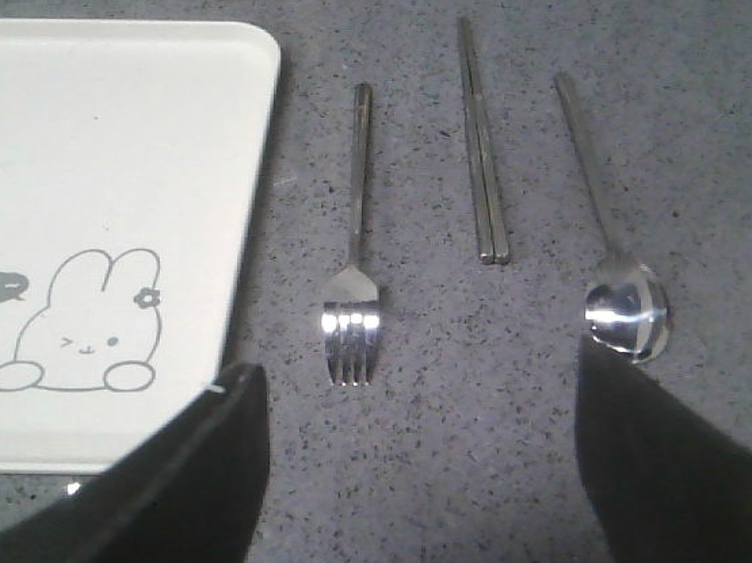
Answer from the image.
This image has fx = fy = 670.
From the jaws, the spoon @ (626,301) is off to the right as seen in the photo.
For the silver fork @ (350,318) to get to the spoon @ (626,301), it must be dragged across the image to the right.
